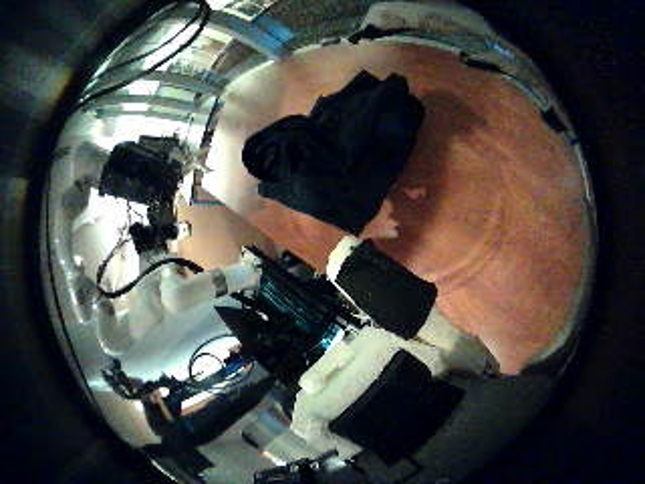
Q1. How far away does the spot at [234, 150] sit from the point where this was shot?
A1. Around 477 millimeters.

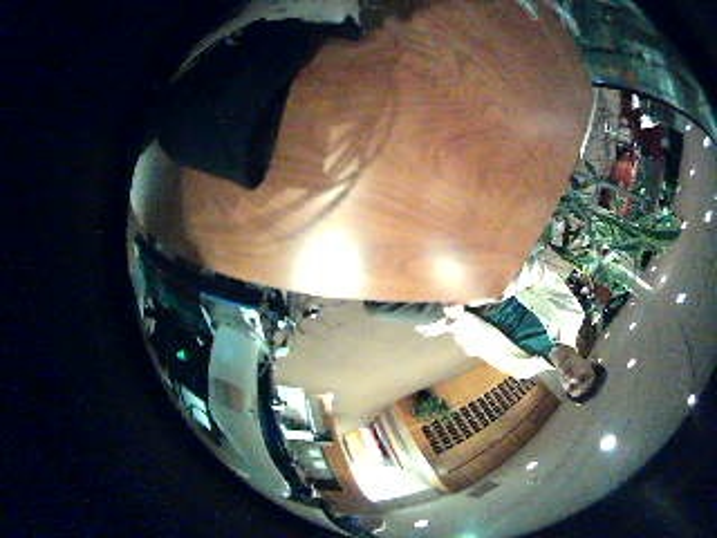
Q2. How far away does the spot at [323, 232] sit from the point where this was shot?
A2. Around 139 millimeters.

